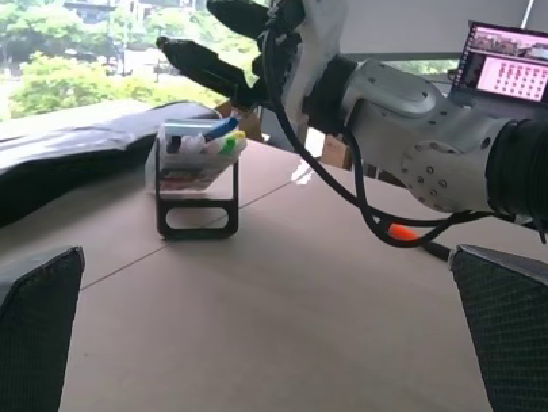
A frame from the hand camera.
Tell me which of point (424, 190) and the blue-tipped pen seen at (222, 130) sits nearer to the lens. I'd say point (424, 190).
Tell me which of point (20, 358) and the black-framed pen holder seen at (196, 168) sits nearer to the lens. I'd say point (20, 358).
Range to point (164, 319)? 36.4 centimeters from the camera.
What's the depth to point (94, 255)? Point (94, 255) sits about 42.7 centimeters away.
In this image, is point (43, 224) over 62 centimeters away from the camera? no
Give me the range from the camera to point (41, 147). Its depth is about 51.7 centimeters.
